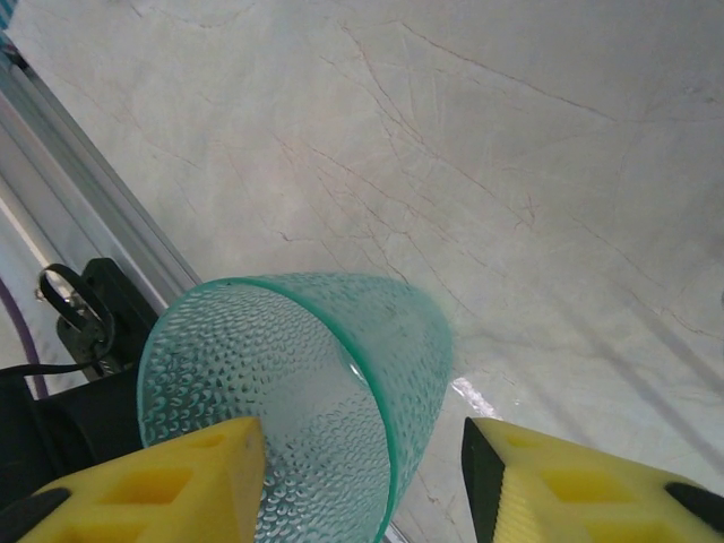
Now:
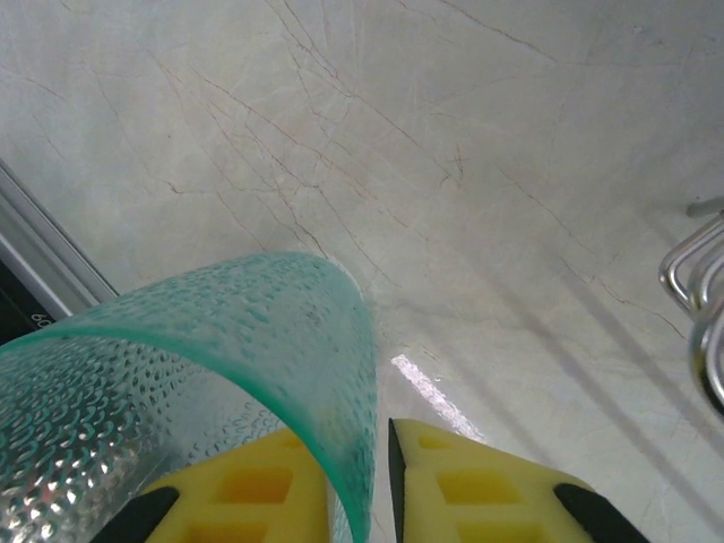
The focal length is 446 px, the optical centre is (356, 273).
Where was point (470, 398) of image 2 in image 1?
[548, 422]
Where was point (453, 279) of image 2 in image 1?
[528, 312]
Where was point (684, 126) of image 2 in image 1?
out of view
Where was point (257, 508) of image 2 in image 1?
on the gripper
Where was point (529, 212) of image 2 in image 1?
[598, 250]
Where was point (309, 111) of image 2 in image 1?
[399, 171]
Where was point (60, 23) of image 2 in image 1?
[203, 112]
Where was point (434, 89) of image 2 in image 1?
[507, 149]
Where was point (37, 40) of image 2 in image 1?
[185, 126]
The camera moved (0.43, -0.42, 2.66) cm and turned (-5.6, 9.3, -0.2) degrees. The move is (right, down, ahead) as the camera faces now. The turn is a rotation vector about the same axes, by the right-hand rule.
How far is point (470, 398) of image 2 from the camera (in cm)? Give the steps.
Same point in image 1: (548, 422)
Lens distortion: small
With the camera's turn undone = (548, 422) rotated by (5.6, -9.3, 0.2) degrees = (463, 369)
Shift in y = 369 - 398 = -29 px
Pixels from centre = 369 - 273 = 96 px
Depth = (focal length * move down - pixels from centre * move ahead) / shift = (446 * (-0.42) - 96 * 2.66) / (-29) = (-187.32 - 255.36) / (-29) = -442.68 / (-29) = 15.3 cm
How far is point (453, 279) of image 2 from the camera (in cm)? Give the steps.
Same point in image 1: (528, 312)
Lens distortion: small
With the camera's turn undone = (528, 312) rotated by (5.6, -9.3, 0.2) degrees = (449, 268)
Shift in y = 268 - 279 = -11 px
Pixels from centre = 268 - 273 = -5 px
Depth = (focal length * move down - pixels from centre * move ahead) / shift = (446 * (-0.42) - (-5) * 2.66) / (-11) = (-187.32 - (-13.3)) / (-11) = -174.02 / (-11) = 15.8 cm
